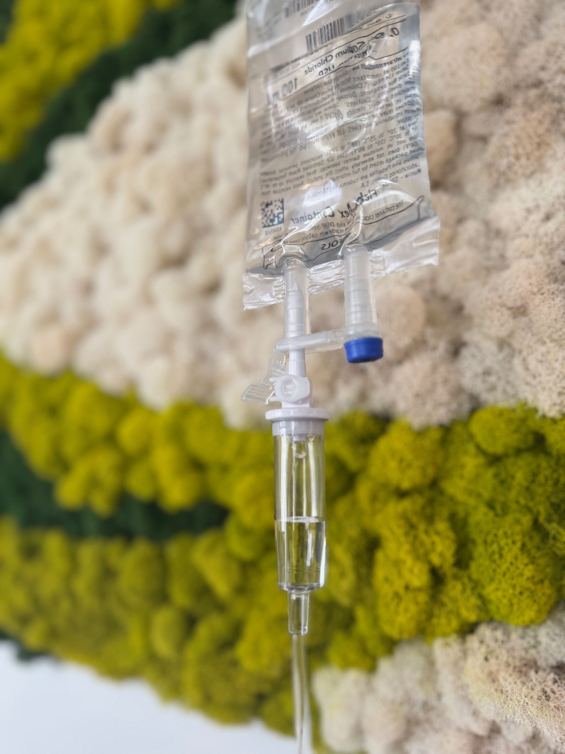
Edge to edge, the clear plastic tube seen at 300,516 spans 1.7 cm.
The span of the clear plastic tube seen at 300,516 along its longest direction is 7.5 cm.
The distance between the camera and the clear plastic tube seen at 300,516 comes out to 27.6 cm.
